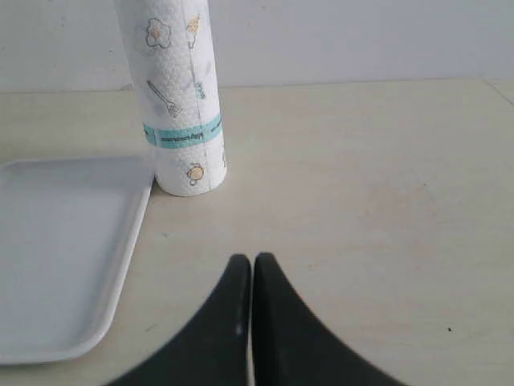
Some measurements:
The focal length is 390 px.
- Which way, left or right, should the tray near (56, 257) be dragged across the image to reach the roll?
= right
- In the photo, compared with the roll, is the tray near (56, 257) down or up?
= down
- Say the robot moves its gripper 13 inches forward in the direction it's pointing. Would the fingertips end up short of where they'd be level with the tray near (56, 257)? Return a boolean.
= false
